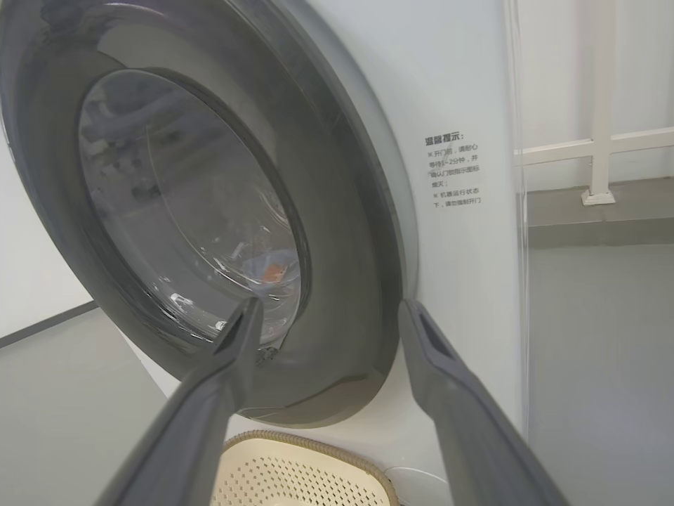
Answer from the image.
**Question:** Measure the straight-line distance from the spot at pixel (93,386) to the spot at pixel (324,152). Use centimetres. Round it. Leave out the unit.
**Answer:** 111

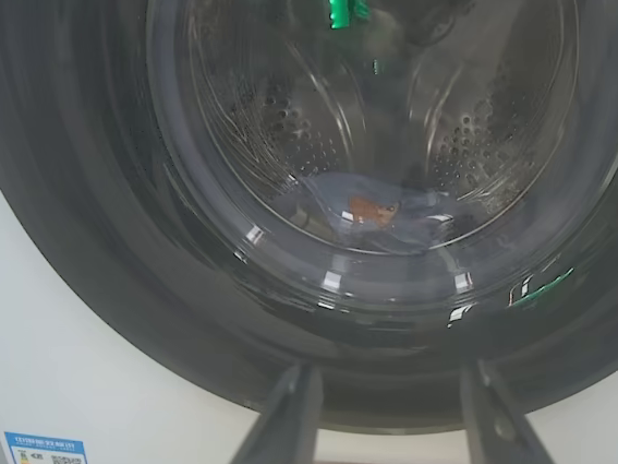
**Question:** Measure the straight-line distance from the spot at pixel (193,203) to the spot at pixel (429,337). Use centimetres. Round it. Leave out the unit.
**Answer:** 19

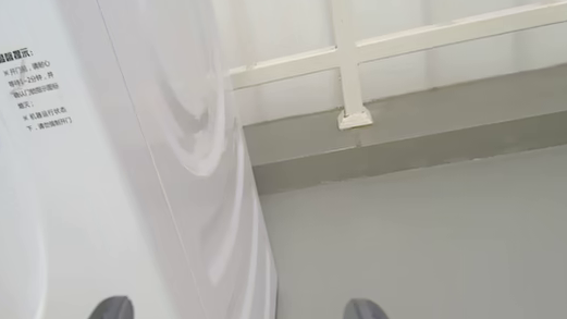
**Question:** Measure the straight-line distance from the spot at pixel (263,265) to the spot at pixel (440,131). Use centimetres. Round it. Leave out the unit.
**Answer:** 55

